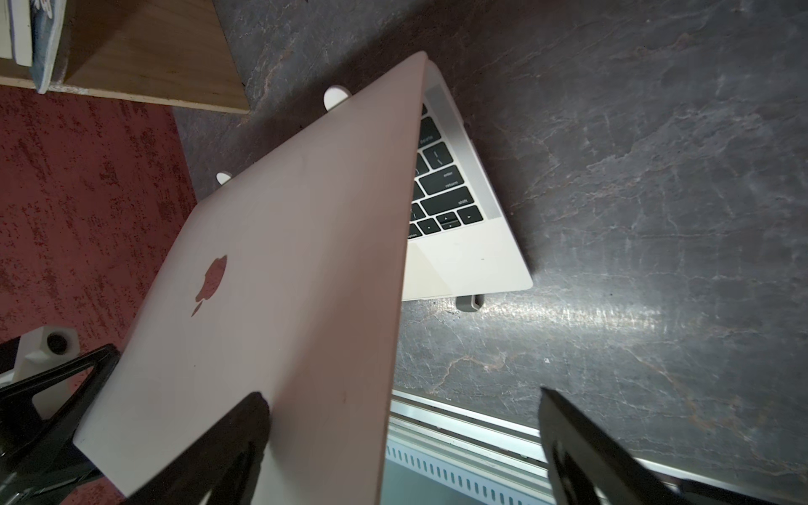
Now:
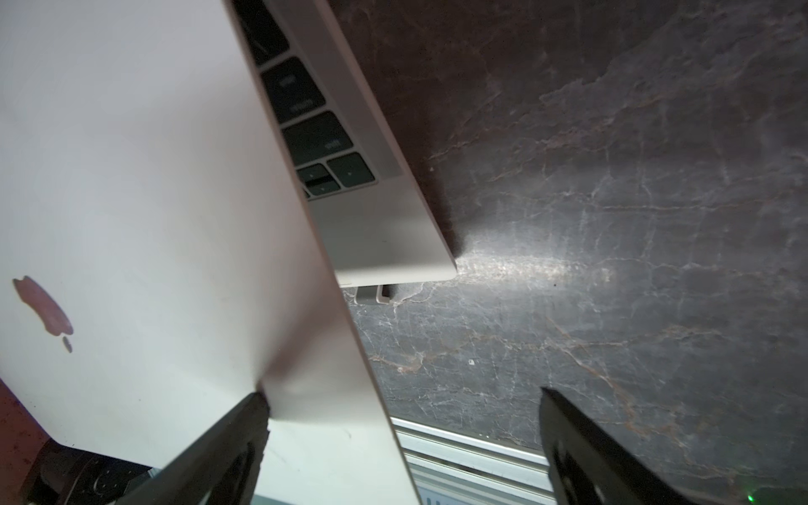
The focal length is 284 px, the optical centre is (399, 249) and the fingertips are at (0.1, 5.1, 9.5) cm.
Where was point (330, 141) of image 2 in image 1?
[461, 199]
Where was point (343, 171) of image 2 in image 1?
[465, 215]
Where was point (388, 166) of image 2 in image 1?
[492, 211]
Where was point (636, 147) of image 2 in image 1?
[660, 195]
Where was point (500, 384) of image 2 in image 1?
[572, 380]
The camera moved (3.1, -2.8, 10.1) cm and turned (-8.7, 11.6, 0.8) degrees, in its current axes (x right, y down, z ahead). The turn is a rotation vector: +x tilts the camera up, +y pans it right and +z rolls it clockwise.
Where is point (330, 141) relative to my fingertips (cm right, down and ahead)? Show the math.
Match in image 1: (461, 199)
Lens distortion: small
Without the rotation = (461, 199) rotated by (8.7, -11.6, -0.8) degrees = (403, 154)
Disparity in x = 403 - 330 = 73 px
Pixels from centre = 403 - 399 = 4 px
Depth = (focal length * move right - pixels from centre * move ahead) / disparity = (284 * 3.1 - 4 * 10.1) / 73 = (880.4 - 40.4) / 73 = 840 / 73 = 11.5 cm
Right of the camera ~ -2.8 cm
Down from the camera ~ -4.1 cm
Offset = (right, down, depth) - fingertips = (-2.8, -4.1, 11.5) - (0.1, 5.1, 9.5) = (-2.9, -9.2, 2.0) cm
Between the fingers? no
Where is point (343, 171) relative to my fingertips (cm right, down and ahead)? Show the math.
Match in image 1: (465, 215)
Lens distortion: small
Without the rotation = (465, 215) rotated by (8.7, -11.6, -0.8) degrees = (407, 171)
Disparity in x = 407 - 343 = 64 px
Pixels from centre = 407 - 399 = 8 px
Depth = (focal length * move right - pixels from centre * move ahead) / disparity = (284 * 3.1 - 8 * 10.1) / 64 = (880.4 - 80.8) / 64 = 799.6 / 64 = 12.5 cm
Right of the camera ~ -2.5 cm
Down from the camera ~ -3.2 cm
Offset = (right, down, depth) - fingertips = (-2.5, -3.2, 12.5) - (0.1, 5.1, 9.5) = (-2.6, -8.3, 3.0) cm
Between the fingers? no
